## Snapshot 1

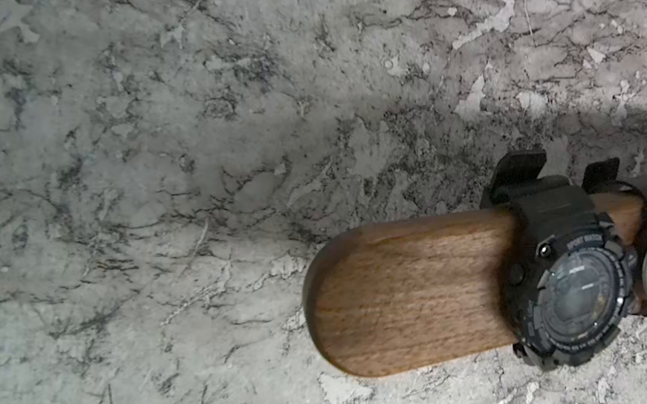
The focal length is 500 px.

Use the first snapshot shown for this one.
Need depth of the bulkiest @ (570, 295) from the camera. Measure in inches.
6.3 inches
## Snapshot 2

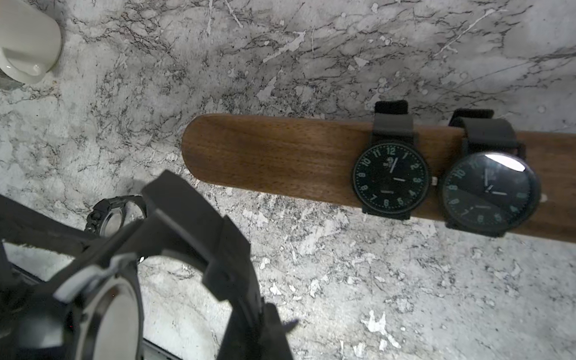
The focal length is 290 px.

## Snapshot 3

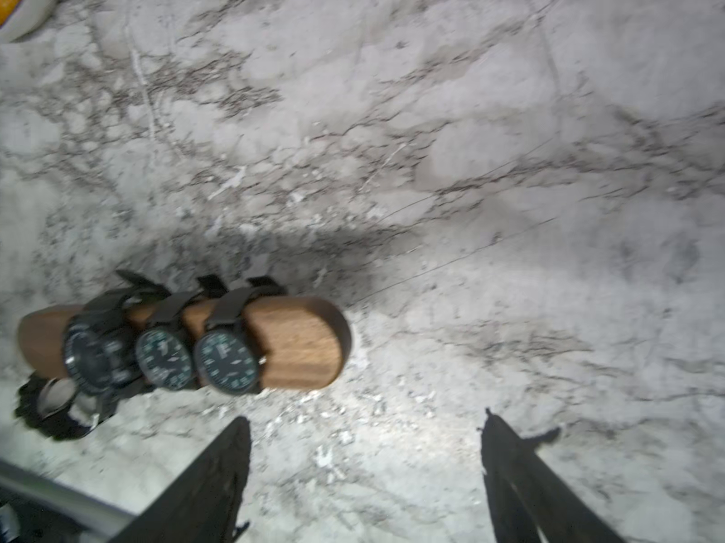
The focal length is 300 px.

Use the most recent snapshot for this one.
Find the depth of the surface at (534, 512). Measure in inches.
2.7 inches
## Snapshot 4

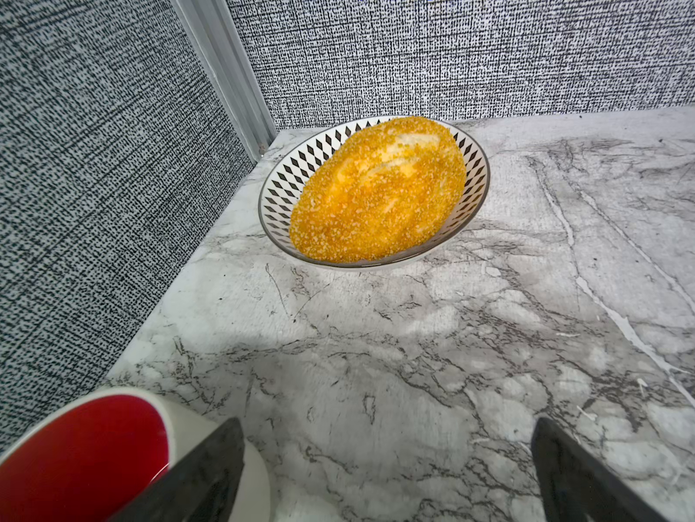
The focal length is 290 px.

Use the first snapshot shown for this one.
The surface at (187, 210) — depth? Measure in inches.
9.6 inches
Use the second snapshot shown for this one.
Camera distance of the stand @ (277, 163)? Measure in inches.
7.6 inches
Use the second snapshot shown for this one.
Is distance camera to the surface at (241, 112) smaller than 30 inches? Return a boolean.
True
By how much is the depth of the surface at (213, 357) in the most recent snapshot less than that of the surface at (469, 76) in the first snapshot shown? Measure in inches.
1.7 inches
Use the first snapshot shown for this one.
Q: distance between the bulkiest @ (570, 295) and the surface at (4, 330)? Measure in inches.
8.6 inches
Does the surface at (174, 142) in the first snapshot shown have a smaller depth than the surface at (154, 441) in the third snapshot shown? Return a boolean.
True
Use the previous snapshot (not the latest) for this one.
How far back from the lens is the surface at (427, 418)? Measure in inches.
9.2 inches
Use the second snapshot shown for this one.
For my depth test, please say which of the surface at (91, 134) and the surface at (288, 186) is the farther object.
The surface at (91, 134)
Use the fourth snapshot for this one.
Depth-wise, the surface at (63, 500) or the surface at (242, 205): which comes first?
The surface at (63, 500)
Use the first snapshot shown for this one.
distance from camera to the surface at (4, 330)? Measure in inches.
9.3 inches
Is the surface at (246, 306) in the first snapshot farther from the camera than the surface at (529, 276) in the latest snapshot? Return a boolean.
True
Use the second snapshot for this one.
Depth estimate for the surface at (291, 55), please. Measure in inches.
11.2 inches
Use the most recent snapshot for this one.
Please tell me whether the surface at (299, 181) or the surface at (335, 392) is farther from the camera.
The surface at (299, 181)
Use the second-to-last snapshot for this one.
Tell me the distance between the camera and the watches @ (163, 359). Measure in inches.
7.5 inches
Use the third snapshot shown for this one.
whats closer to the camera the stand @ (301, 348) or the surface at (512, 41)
The stand @ (301, 348)
